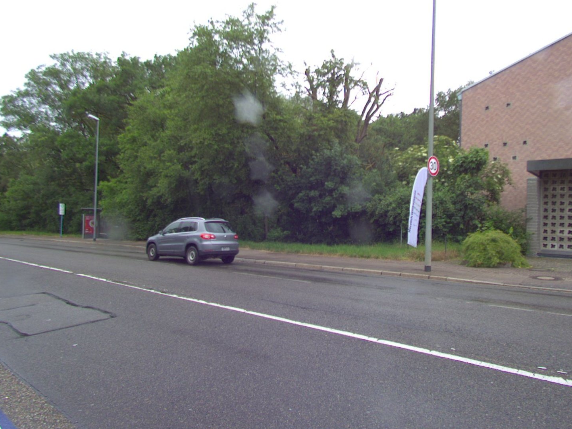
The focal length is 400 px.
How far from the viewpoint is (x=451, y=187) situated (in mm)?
18909

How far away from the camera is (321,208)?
1959 centimetres

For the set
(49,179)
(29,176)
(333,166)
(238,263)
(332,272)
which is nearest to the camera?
(332,272)

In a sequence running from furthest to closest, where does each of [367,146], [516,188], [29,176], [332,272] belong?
[29,176] → [367,146] → [516,188] → [332,272]

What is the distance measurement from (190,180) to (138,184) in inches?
267

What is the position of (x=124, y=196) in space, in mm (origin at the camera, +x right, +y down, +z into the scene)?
(-13513, -1460, 33809)

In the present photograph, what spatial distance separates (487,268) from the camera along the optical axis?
1227 centimetres

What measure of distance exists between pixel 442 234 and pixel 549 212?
15.5 ft

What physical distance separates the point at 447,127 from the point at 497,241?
4040 centimetres

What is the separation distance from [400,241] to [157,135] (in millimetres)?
20040

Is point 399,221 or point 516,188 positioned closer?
point 399,221

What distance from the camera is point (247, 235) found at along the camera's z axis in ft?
45.9

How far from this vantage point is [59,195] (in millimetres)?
50157

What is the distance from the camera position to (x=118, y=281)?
984 cm

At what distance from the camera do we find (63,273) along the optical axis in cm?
1137

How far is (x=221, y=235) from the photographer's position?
13173 mm

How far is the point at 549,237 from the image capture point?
16834mm

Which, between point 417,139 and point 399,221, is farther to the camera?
point 417,139

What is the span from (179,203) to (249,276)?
19977mm

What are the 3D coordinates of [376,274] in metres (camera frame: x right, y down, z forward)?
(2.76, 1.79, 11.94)

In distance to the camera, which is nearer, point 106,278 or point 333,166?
point 106,278

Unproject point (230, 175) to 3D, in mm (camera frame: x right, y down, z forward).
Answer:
(-2842, -1990, 20678)

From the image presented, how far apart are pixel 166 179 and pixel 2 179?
5049 cm
